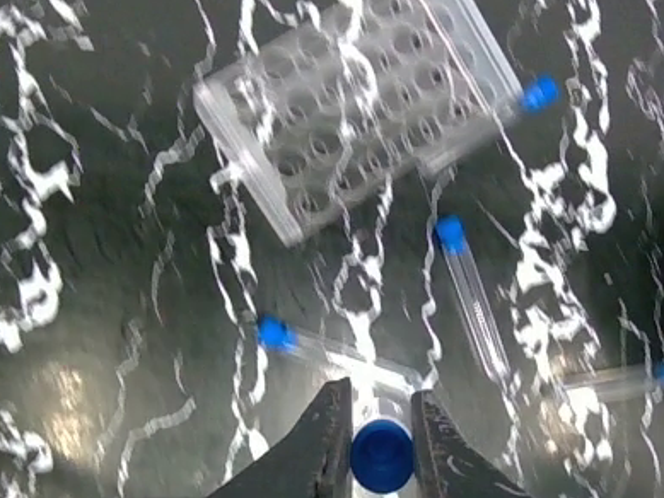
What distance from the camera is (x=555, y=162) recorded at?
1.181 feet

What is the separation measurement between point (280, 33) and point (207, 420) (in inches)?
7.50

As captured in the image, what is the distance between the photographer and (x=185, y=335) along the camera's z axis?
323 millimetres

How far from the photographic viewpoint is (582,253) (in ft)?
1.19

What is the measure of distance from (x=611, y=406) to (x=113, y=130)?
11.77 inches

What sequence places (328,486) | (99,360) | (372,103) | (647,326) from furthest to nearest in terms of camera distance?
1. (647,326)
2. (372,103)
3. (99,360)
4. (328,486)

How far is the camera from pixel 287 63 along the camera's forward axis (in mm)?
334

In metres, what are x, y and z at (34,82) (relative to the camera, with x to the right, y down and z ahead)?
(-0.131, -0.073, 0.316)

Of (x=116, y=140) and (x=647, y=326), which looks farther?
(x=647, y=326)

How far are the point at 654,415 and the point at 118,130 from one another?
326 millimetres

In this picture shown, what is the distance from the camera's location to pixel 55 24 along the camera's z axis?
0.32 metres

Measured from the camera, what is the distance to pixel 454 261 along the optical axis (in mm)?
344

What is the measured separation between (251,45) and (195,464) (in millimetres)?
204

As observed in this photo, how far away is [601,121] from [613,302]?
10.1 centimetres

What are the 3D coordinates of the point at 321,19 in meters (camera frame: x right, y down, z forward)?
(-0.004, -0.111, 0.339)

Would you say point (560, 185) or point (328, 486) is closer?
point (328, 486)

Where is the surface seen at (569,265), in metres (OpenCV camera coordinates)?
(0.131, 0.009, 0.359)

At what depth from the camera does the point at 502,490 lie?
84mm

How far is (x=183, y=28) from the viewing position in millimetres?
329

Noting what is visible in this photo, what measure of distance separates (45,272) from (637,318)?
310 mm

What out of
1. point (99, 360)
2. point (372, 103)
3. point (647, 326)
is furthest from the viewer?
point (647, 326)

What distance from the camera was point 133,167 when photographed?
0.32 m

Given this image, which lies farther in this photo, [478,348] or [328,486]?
[478,348]
